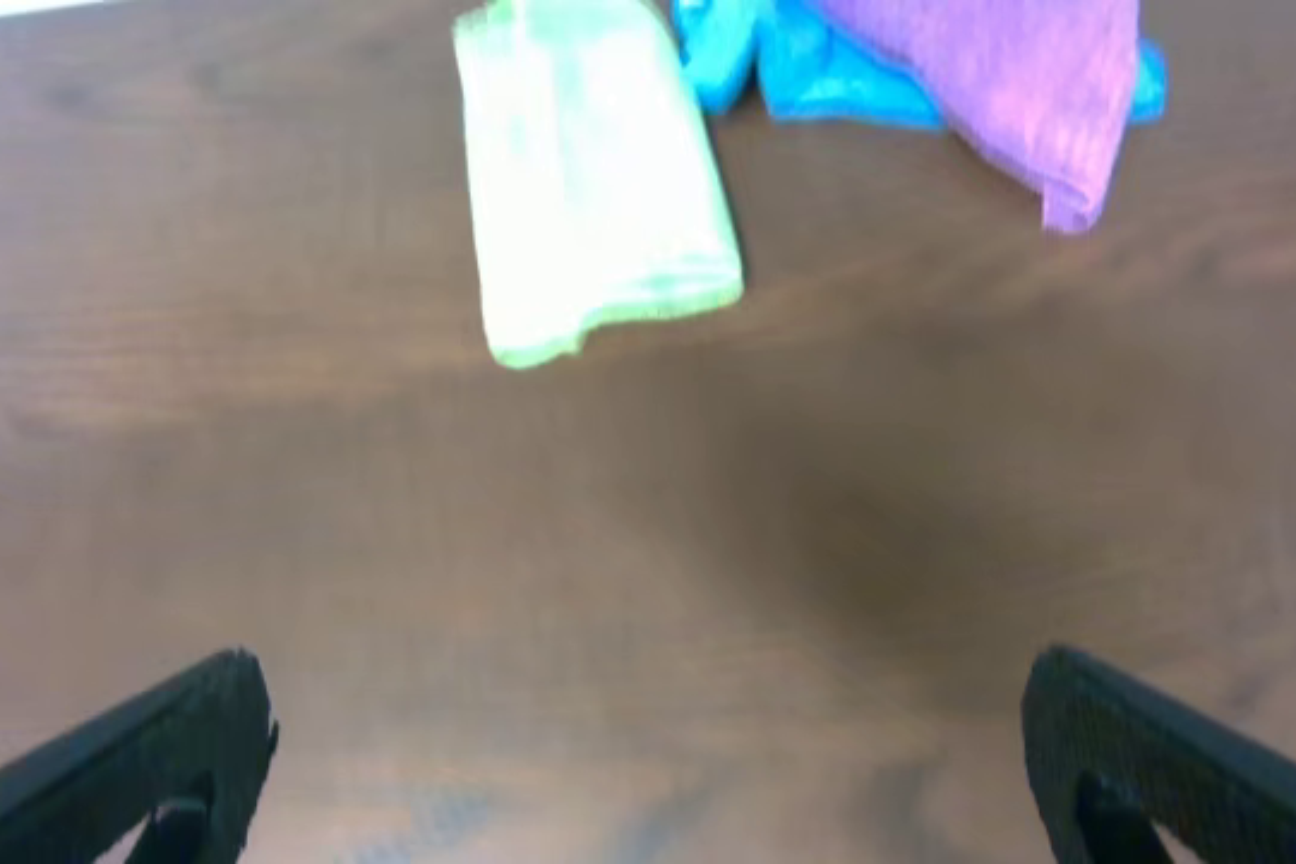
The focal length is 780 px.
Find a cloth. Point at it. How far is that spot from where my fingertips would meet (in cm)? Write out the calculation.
Where the fingertips would meet: at (632, 714), depth ≈ 9.5 cm
Cloth: at (606, 243), depth ≈ 35.6 cm
Forward = object depth - fingertip depth = 35.6 - 9.5 = 26.1 cm
Right of the fingertips ≈ -1.2 cm
Down from the fingertips ≈ -11.9 cm
Distance = √(forward² + right² + down²) = √(26.1² + (-1.2)² + (-11.9)²) = 28.7 cm
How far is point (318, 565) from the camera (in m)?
0.328
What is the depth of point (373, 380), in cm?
36.7
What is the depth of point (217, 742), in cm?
8.8
